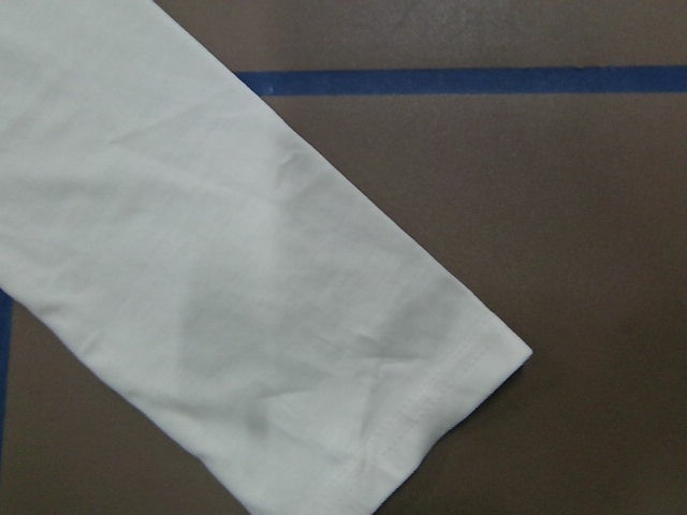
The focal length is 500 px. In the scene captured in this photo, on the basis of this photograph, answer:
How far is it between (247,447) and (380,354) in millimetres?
63

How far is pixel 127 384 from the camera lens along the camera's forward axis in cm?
19.9

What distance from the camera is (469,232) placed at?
189 millimetres

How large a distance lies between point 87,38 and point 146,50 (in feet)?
0.09

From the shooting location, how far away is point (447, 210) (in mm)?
190

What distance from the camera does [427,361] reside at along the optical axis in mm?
184

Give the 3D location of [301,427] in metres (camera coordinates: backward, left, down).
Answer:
(-0.188, 0.017, 0.065)

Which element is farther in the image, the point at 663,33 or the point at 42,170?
the point at 42,170

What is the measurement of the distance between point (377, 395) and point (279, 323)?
0.150 ft

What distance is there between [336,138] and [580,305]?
0.11m

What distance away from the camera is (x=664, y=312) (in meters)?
0.18

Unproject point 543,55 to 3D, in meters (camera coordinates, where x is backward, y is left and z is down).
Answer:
(-0.188, -0.076, -0.076)

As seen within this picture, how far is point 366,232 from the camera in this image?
191mm

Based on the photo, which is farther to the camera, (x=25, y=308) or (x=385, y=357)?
(x=25, y=308)

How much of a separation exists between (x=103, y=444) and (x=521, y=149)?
0.20 metres

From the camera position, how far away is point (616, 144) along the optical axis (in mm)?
184

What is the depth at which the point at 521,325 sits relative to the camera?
185 millimetres

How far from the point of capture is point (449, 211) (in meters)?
0.19

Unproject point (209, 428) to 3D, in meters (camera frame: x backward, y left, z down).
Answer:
(-0.192, 0.052, 0.067)

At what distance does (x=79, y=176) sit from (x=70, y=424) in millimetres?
102
